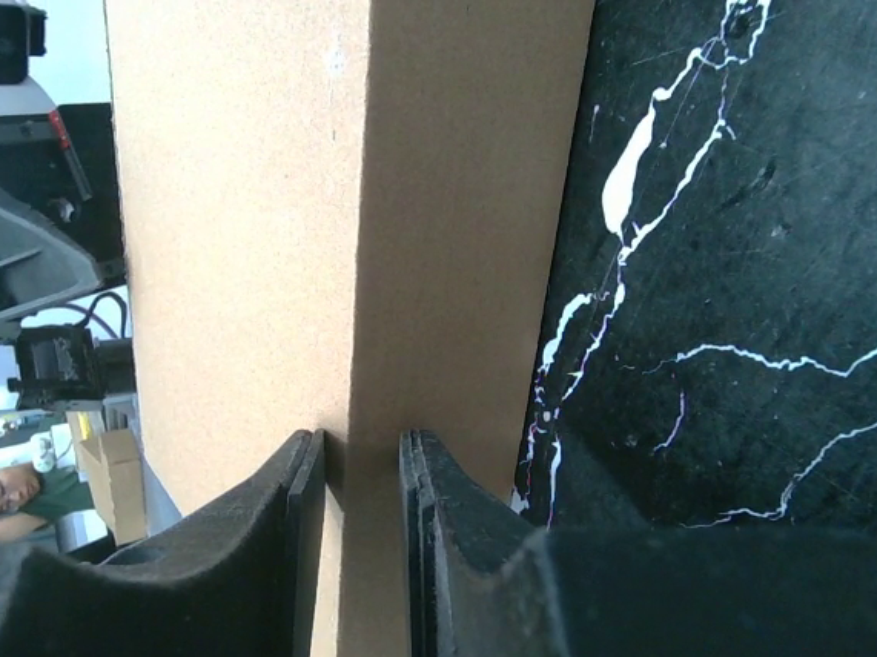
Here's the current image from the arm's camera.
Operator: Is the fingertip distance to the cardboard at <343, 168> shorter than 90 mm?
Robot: yes
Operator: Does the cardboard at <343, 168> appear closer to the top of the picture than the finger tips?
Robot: yes
